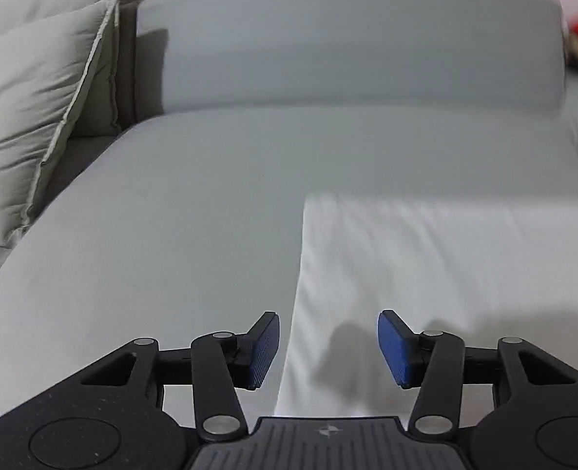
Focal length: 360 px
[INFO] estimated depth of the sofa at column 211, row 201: 0.38 meters
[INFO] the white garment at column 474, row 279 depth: 0.25 meters
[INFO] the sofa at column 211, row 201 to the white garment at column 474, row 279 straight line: 0.26 meters
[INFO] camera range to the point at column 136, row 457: 0.05 meters
